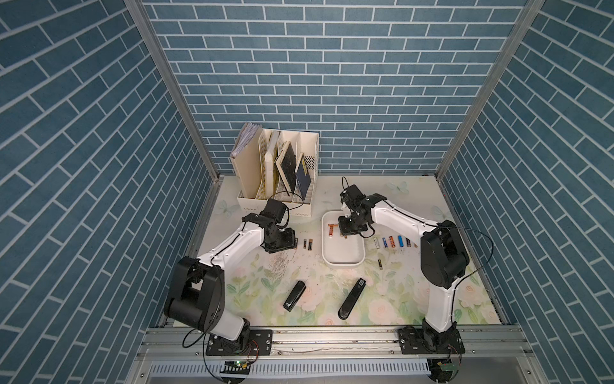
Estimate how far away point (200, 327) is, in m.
0.431
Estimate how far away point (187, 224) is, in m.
1.016
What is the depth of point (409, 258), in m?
0.948
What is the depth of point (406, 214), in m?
0.601
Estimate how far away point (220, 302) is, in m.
0.465
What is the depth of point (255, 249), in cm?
59.7
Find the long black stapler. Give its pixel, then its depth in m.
(347, 304), 0.788 m
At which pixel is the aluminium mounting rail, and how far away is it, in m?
(302, 344), 0.762 m
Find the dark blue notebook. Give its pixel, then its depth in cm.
(303, 181), 104.4 cm
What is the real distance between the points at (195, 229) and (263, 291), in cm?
46.5
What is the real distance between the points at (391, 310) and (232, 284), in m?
0.581
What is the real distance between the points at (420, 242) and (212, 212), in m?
0.912
